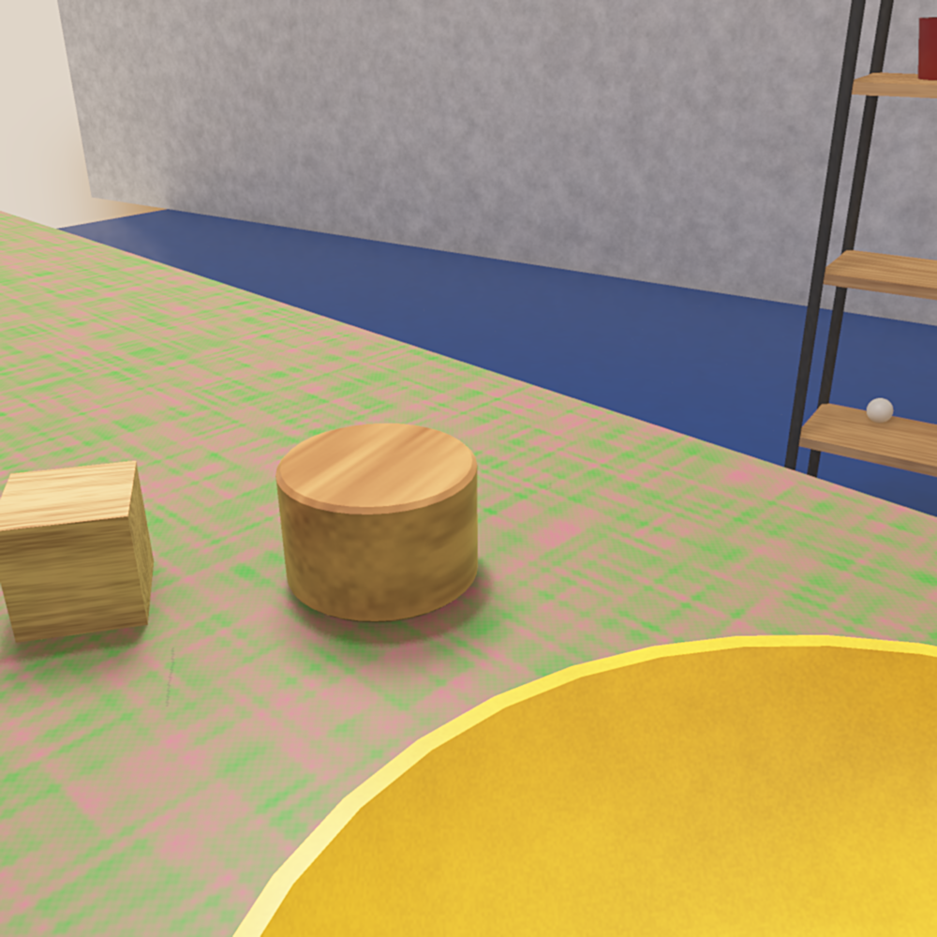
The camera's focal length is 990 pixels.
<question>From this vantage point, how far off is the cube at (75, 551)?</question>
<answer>Approximately 0.236 meters</answer>
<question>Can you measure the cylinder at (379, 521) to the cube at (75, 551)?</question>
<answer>Approximately 0.073 meters</answer>
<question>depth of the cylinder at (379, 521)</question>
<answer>Approximately 0.235 meters</answer>
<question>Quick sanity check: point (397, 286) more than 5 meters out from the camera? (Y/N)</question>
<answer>N</answer>
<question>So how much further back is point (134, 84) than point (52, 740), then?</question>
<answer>Approximately 4.497 meters</answer>
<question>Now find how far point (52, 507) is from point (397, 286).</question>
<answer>Approximately 3.450 meters</answer>
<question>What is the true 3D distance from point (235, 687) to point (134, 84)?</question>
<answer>Approximately 5.091 meters</answer>
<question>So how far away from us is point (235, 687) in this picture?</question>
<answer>Approximately 0.227 meters</answer>
